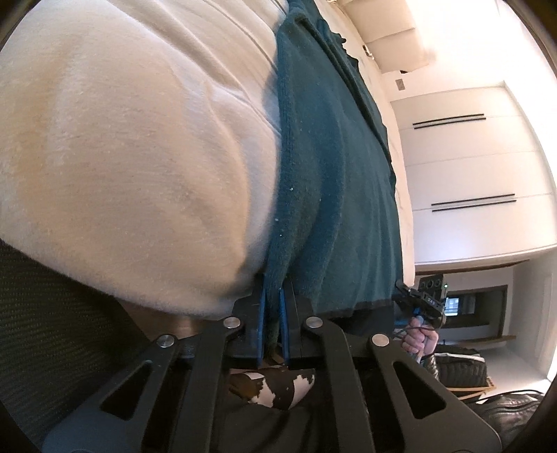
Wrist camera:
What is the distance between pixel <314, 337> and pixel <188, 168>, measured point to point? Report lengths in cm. 8.0
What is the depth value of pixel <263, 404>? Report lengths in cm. 20.1
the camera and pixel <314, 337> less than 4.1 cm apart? nope
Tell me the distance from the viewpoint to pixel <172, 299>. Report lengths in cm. 7.7
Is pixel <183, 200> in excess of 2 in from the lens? yep
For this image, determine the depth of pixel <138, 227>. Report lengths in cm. 6.2
